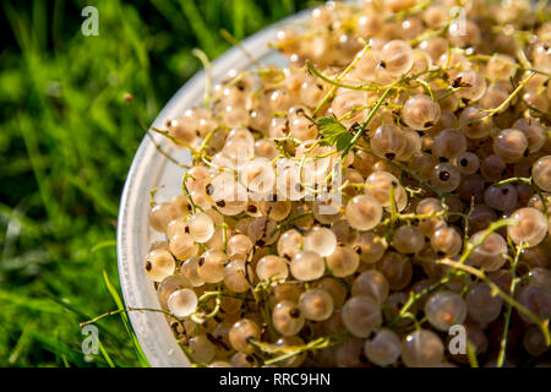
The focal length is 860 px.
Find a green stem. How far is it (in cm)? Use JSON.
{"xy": [509, 309], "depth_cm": 19.6}
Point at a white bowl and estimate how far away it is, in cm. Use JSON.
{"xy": [170, 179], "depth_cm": 25.3}
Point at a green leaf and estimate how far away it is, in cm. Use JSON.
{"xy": [334, 132], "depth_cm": 21.2}
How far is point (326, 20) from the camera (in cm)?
26.8
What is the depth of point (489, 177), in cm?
22.5
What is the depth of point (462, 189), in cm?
22.5
